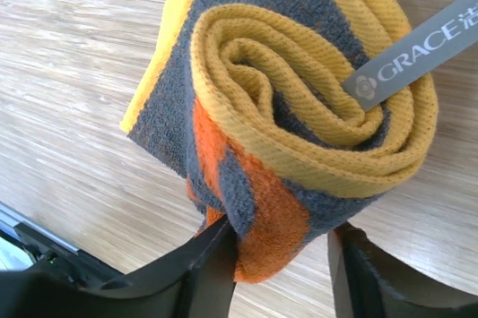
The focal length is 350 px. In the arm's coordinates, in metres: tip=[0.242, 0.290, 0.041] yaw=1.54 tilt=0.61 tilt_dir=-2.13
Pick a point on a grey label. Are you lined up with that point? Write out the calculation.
Grey label: pixel (438, 30)
Spot straight below the gripper: (312, 189)
Gap right in the picture ≈ 0.046 m
Gap up in the picture ≈ 0.079 m
Picture right, in the arm's axes = (cos(yaw), sin(yaw)) = (cos(1.54), sin(1.54)) = (0.031, 1.000)
Picture up, in the arm's axes = (-sin(yaw), cos(yaw)) = (-1.000, 0.031)
Move = gap right · picture right + gap up · picture up = 0.046 · (0.031, 1.000) + 0.079 · (-1.000, 0.031) = (-0.078, 0.048) m
Goal = tip + move = (0.242, 0.290) + (-0.078, 0.048) = (0.164, 0.338) m
Length of the move = √((-0.078)² + 0.048²) = 0.092 m
Lined up (within 0.02 m)? 0.092 ≥ 0.02, so no
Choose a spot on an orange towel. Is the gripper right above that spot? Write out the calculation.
Orange towel: pixel (260, 80)
Spot straight below the gripper: (312, 189)
Gap right in the picture ≈ 0.005 m (as if seen from straight overhead; perspective puts the point's pixel left of the landing spot)
Gap up in the picture ≈ 0.065 m
Picture right, in the arm's axes = (cos(yaw), sin(yaw)) = (cos(1.54), sin(1.54)) = (0.031, 1.000)
Picture up, in the arm's axes = (-sin(yaw), cos(yaw)) = (-1.000, 0.031)
Move = gap right · picture right + gap up · picture up = 0.005 · (0.031, 1.000) + 0.065 · (-1.000, 0.031) = (-0.065, 0.007) m
Goal = tip + move = (0.242, 0.290) + (-0.065, 0.007) = (0.177, 0.297) m
Length of the move = √((-0.065)² + 0.007²) = 0.065 m
Lined up (within 0.02 m)? 0.065 ≥ 0.02, so no
